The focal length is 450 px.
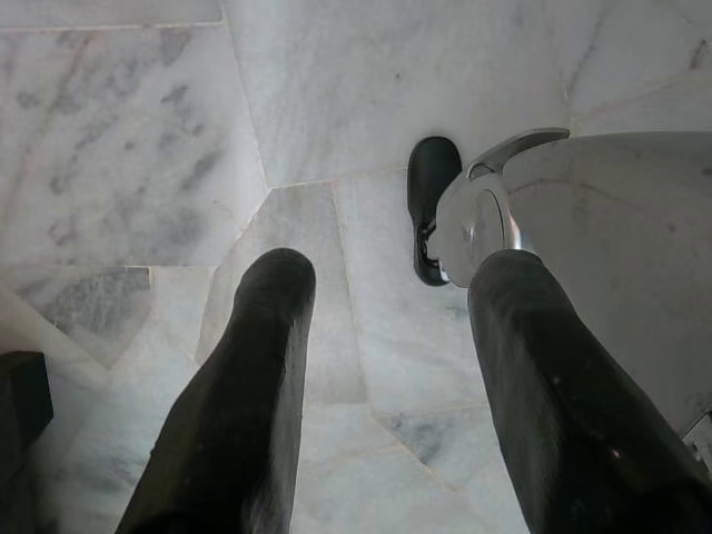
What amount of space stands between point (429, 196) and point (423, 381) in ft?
0.869

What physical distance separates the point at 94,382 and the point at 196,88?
0.454 m

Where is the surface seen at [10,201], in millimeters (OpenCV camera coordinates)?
(-475, -90, 598)

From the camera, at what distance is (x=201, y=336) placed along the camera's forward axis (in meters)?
0.630

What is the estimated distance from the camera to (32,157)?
58.0cm

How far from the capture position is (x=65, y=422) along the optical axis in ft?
2.250

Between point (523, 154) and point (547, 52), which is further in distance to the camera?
point (547, 52)

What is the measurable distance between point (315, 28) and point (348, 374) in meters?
0.451

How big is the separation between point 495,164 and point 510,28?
14.14 inches

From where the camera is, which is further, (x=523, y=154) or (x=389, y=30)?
(x=389, y=30)

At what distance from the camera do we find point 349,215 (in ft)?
1.902

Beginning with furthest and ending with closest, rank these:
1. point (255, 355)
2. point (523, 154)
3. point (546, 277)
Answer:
point (523, 154)
point (546, 277)
point (255, 355)

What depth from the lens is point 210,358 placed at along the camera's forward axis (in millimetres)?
67

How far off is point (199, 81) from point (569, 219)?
517 millimetres

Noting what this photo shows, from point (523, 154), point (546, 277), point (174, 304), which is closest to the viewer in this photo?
point (546, 277)

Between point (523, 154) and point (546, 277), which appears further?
point (523, 154)

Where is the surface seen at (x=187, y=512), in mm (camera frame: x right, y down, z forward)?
(-20, 29, 52)

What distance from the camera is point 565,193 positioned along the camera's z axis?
6.91 inches

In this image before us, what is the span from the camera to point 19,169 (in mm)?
586

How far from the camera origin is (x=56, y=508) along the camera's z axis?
740mm

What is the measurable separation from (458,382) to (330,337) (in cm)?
19.1

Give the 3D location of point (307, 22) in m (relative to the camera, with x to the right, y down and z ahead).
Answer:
(-0.062, -0.293, 0.527)

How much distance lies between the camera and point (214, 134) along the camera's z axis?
0.565 metres
